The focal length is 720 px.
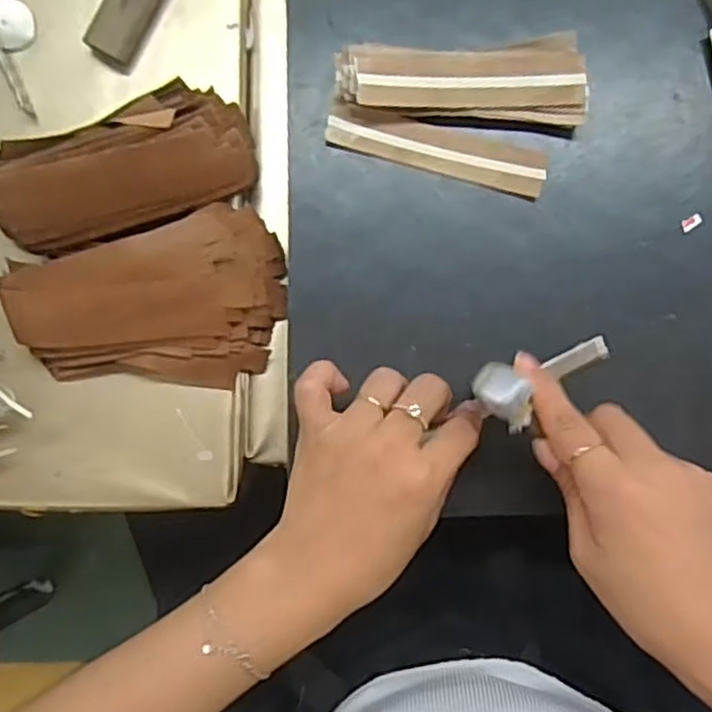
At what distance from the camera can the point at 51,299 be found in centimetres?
39.7

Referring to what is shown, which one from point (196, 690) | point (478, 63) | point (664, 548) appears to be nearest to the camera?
point (664, 548)

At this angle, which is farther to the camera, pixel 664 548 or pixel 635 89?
pixel 635 89

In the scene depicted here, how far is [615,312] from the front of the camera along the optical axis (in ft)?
1.29

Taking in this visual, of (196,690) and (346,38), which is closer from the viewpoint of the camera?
(196,690)

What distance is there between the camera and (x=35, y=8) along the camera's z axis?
43.8 cm

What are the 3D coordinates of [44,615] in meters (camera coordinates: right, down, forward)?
(-0.497, 0.422, 1.195)

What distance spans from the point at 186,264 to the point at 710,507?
0.28m

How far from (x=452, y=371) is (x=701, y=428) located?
14.3cm

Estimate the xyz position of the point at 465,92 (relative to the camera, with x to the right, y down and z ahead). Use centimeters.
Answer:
(6.0, -13.9, 38.5)

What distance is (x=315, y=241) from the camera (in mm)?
405

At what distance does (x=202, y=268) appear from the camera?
1.297 feet

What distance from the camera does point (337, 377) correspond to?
1.184 ft

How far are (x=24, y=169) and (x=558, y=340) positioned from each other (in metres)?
0.29

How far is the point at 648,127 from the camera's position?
0.40 metres

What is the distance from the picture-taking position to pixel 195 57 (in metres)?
0.43

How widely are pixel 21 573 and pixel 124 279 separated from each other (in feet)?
3.13

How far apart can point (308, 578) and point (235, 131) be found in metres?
0.24

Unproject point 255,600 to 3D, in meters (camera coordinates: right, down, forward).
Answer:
(-0.045, 0.113, 0.333)

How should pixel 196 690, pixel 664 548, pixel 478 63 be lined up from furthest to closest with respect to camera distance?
1. pixel 478 63
2. pixel 196 690
3. pixel 664 548

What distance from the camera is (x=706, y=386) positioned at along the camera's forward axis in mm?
385

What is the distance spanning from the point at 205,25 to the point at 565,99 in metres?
0.21
